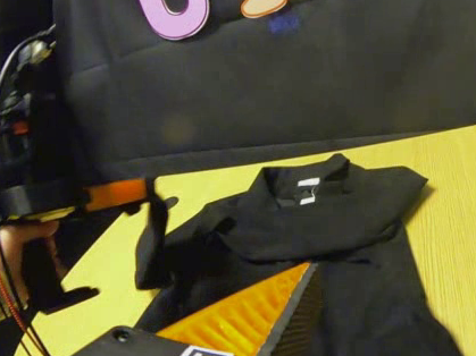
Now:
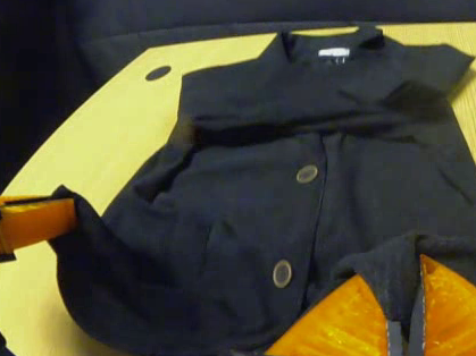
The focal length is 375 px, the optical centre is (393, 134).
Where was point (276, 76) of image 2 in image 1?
[259, 214]
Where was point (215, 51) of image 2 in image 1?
[217, 181]
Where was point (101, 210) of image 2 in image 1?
[131, 326]
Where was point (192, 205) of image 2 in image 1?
hidden
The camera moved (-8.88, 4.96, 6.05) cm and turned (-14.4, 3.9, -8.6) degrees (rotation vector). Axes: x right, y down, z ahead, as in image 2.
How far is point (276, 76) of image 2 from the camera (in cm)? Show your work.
Same point in image 1: (259, 214)
Lens distortion: too large to triangulate
Depth by eye ≈ 41.3 cm
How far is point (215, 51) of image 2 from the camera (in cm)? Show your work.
Same point in image 1: (217, 181)
Lens distortion: too large to triangulate
Depth by eye ≈ 60.6 cm
